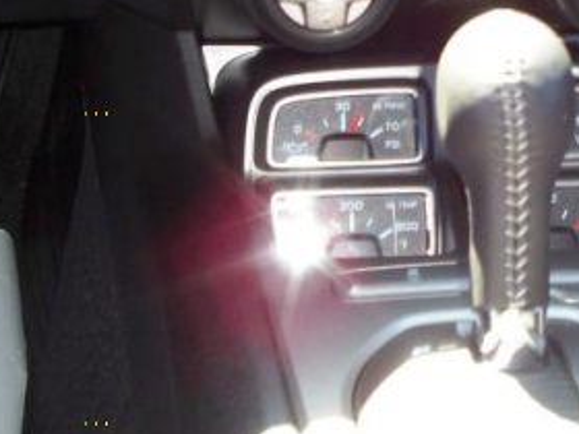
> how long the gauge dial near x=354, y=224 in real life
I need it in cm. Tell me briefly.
End to end, the gauge dial near x=354, y=224 spans about 7.1 cm.
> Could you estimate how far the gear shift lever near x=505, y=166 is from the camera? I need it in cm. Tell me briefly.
In camera coordinates, the gear shift lever near x=505, y=166 has a depth of 107.1 cm.
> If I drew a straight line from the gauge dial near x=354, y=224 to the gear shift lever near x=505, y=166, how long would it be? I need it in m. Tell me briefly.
The gauge dial near x=354, y=224 and the gear shift lever near x=505, y=166 are 0.159 m apart.
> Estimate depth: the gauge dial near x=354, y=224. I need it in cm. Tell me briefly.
The z-distance from the camera to the gauge dial near x=354, y=224 is 121.1 cm.
